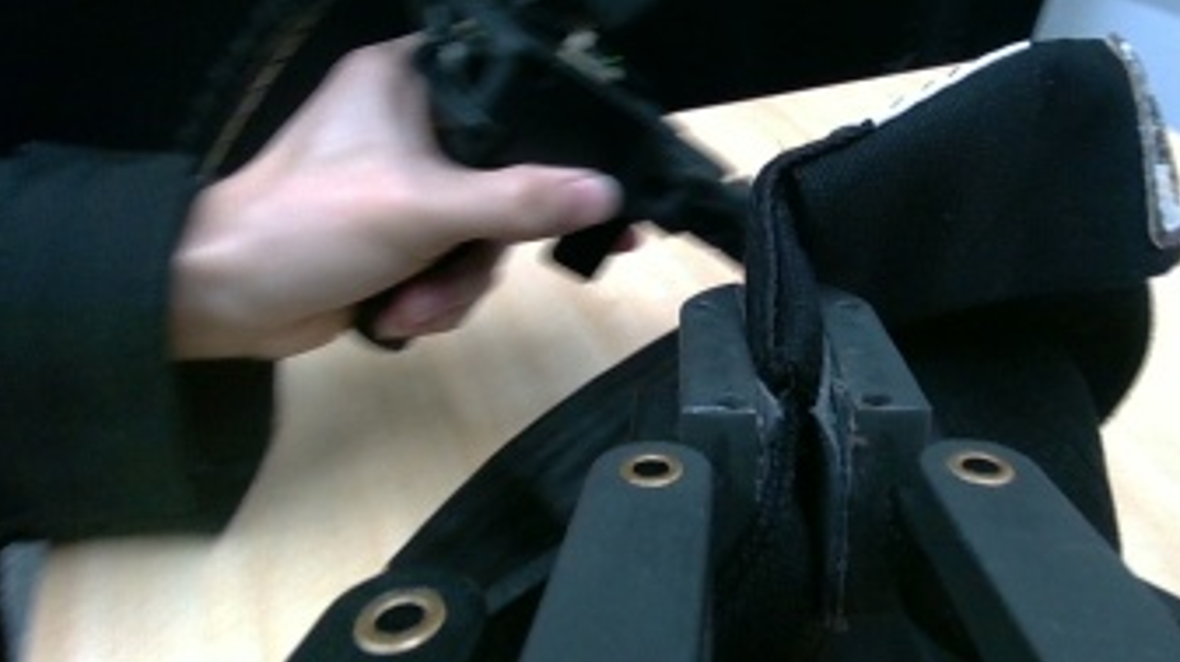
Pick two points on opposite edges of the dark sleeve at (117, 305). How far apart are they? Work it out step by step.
Real size ≈ 10.6 cm
Edge pixels: (117, 155), (117, 530)
Size in pixels = 530 - 155 = 375 px
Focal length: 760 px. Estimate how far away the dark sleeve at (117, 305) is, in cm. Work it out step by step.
Depth = focal length · real size / size in pixels = 760 · 10.6 / 375 = 21.5 cm
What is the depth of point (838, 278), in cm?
13.8
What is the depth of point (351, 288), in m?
0.206
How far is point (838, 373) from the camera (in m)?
0.089
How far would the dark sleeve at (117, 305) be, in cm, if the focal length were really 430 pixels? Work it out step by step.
Depth = focal length · real size / size in pixels = 430 · 10.6 / 375 = 12.2 cm
